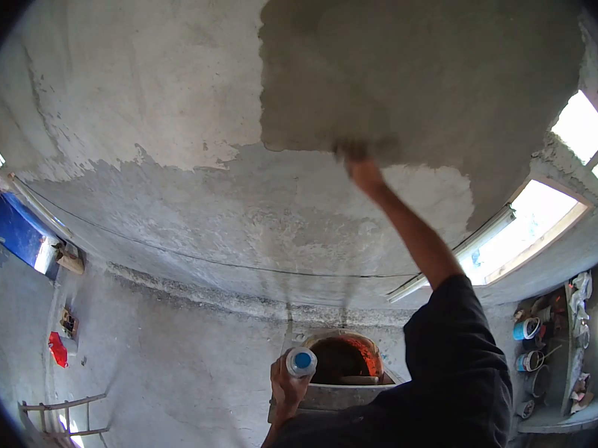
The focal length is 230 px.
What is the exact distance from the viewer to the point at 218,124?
1.705ft

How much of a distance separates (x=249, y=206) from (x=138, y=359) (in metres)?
2.338

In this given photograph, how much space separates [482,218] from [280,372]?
2.837ft

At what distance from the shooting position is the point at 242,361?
1.946 m

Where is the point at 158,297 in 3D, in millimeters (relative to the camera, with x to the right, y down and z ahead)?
(-1599, 833, 2169)

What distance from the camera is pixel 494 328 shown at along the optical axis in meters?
1.921

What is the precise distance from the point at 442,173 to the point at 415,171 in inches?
3.40

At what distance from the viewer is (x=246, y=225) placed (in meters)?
0.948

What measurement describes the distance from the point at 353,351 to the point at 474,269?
156.7cm

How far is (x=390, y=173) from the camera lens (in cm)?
59.5

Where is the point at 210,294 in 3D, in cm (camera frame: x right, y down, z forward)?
(-94.2, 74.9, 223.2)

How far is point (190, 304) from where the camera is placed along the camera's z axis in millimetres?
2194

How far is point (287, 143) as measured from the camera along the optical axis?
0.563 meters

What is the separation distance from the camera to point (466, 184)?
1.855ft

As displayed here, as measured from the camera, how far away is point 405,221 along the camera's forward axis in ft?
1.378

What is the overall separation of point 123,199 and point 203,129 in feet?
2.359

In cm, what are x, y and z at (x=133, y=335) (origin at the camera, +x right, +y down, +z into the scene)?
(-185.8, 123.7, 184.6)

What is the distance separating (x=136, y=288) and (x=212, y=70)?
2765mm
